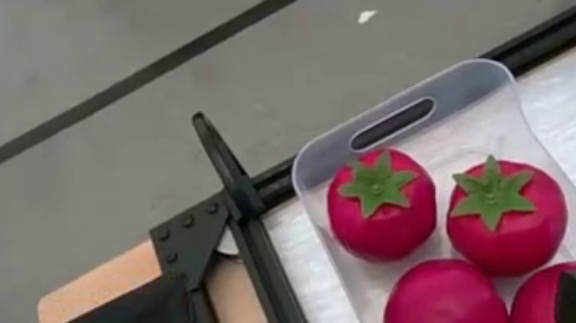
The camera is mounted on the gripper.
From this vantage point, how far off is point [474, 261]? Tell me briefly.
Roughly 0.29 meters from the viewpoint.
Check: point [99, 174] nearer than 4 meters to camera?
Yes.
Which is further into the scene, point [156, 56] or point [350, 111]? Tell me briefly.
Point [156, 56], it's more distant.
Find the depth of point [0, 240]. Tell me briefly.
The camera is 1.63 meters from point [0, 240].
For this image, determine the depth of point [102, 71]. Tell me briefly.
Estimated at 1.84 meters.
